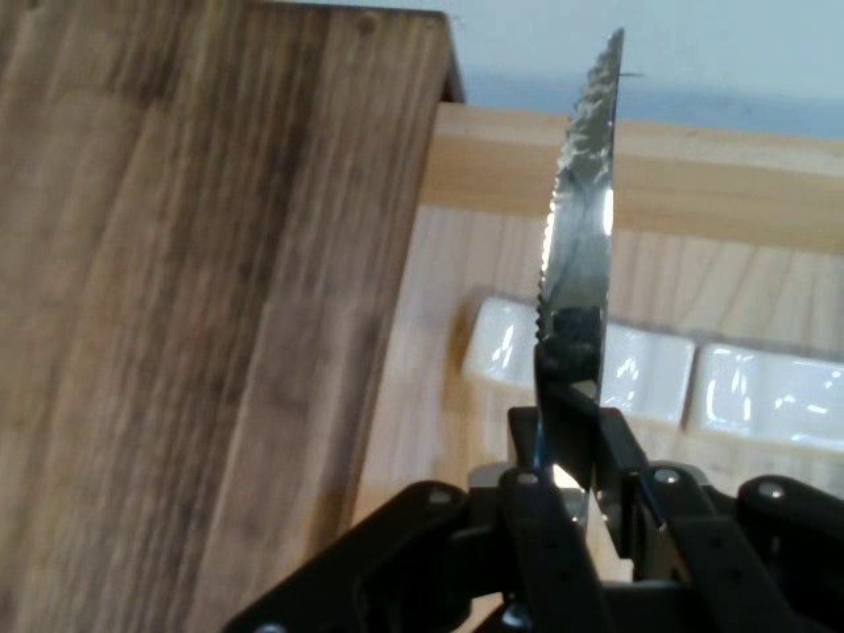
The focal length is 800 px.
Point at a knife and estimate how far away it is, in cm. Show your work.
Position in the image: (578, 231)
Opposite edges: (540, 270), (609, 275)
Size in the image = √((609 - 540)² + (275 - 270)²) = 69 px
Physical size ≈ 1.3 cm
Depth = focal length × physical size / size in the image = 800 × 1.3 / 69 = 15.1 cm
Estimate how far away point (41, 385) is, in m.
0.33
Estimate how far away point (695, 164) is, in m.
0.33
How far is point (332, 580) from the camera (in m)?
0.11
